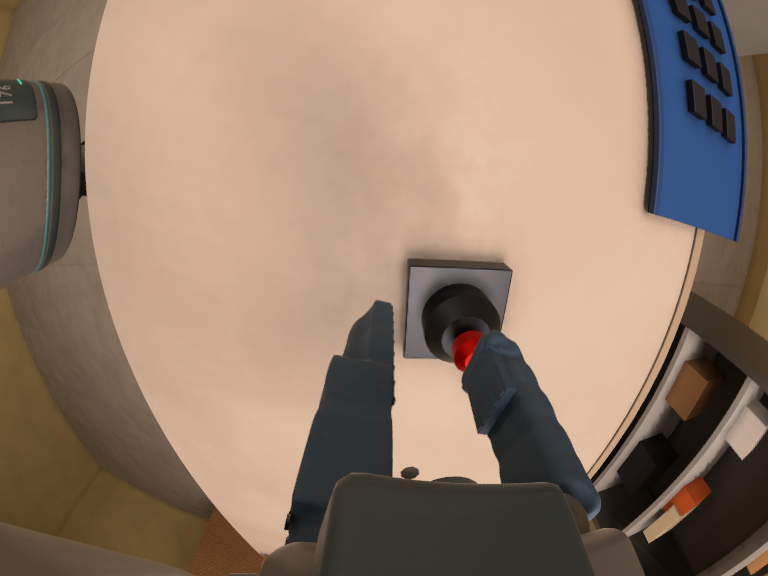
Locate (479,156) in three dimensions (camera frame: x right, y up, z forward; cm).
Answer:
(8.3, 11.4, 22.9)

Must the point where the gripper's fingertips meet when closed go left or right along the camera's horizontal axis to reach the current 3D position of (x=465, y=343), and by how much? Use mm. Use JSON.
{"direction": "right", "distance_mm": 55}

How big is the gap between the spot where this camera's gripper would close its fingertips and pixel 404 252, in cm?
12.8

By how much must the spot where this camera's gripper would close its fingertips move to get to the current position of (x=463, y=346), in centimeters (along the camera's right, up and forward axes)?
(5.4, -1.9, 4.8)

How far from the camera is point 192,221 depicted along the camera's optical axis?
255mm

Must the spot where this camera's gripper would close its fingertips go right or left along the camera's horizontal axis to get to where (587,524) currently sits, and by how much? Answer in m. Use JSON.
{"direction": "right", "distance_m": 0.054}

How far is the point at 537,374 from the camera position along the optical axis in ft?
1.029

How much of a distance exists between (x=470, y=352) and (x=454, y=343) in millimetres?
17

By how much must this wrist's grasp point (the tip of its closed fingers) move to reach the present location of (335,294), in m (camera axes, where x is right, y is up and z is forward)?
(-0.048, 0.016, 0.132)

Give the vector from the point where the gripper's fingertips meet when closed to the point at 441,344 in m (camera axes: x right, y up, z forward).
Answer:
(0.044, -0.023, 0.078)

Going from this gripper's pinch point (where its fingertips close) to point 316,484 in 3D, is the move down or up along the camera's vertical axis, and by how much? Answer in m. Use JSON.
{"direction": "down", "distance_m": 0.017}

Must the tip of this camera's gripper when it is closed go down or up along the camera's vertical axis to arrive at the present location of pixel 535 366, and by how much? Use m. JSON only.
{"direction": "down", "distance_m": 0.071}

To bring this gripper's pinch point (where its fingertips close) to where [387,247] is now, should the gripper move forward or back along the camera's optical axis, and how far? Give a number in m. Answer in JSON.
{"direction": "forward", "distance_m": 0.113}

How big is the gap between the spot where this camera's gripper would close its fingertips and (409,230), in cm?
13.1

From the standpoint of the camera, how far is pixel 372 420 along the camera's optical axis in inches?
2.71

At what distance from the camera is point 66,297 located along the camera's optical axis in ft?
3.829

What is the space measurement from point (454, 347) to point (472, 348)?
0.049 ft

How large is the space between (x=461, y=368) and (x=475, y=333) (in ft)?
0.090

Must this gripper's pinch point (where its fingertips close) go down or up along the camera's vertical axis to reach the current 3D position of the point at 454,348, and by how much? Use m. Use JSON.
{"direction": "down", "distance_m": 0.021}

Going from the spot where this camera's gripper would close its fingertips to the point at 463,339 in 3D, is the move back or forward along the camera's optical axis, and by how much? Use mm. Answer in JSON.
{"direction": "forward", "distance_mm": 52}
